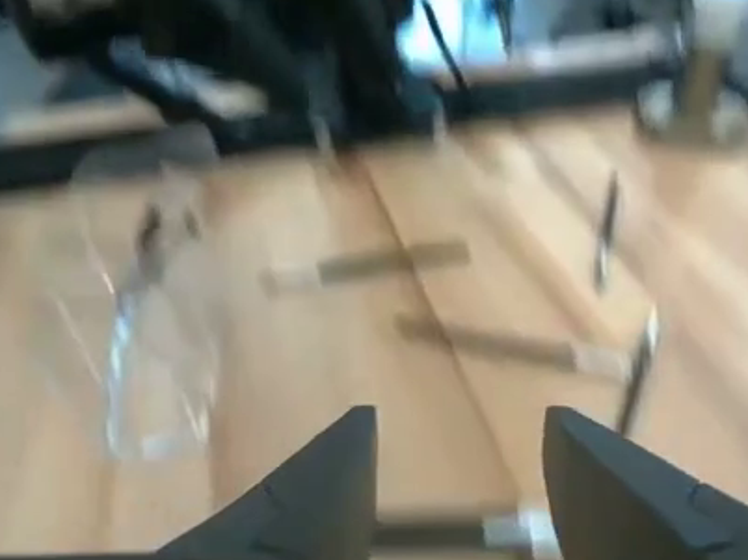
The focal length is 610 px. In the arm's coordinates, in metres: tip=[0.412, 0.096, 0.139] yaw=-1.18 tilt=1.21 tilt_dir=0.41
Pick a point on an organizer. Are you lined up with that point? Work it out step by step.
Organizer: pixel (162, 317)
Where the gripper would land if lowered straight down: below the image
Offset right in the image ≈ -0.175 m
Offset up in the image ≈ 0.221 m
Image right, in the arm's axes = (cos(yaw), sin(yaw)) = (cos(-1.18), sin(-1.18)) = (0.381, -0.925)
Image up, in the arm's axes = (-sin(yaw), cos(yaw)) = (0.925, 0.381)
Move = offset right * image right + offset up * image up = -0.175 * (0.381, -0.925) + 0.221 * (0.925, 0.381) = (0.138, 0.246) m
Goal = tip + move = (0.412, 0.096) + (0.138, 0.246) = (0.550, 0.342) m
Length of the move = sqrt(0.138^2 + 0.246^2) = 0.282 m
Lined up (within 0.02 m)? 0.282 >= 0.02, so no
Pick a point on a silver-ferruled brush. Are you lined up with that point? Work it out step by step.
Silver-ferruled brush: pixel (458, 533)
Where the gripper would land if lowered straight down: below the image
Offset right in the image ≈ 0.003 m
Offset up in the image ≈ 0.071 m
Image right, in the arm's axes = (cos(yaw), sin(yaw)) = (cos(-1.18), sin(-1.18)) = (0.381, -0.925)
Image up, in the arm's axes = (-sin(yaw), cos(yaw)) = (0.925, 0.381)
Move = offset right * image right + offset up * image up = 0.003 * (0.381, -0.925) + 0.071 * (0.925, 0.381) = (0.067, 0.024) m
Goal = tip + move = (0.412, 0.096) + (0.067, 0.024) = (0.479, 0.120) m
Length of the move = sqrt(0.067^2 + 0.024^2) = 0.071 m
Lined up (within 0.02 m)? 0.071 >= 0.02, so no
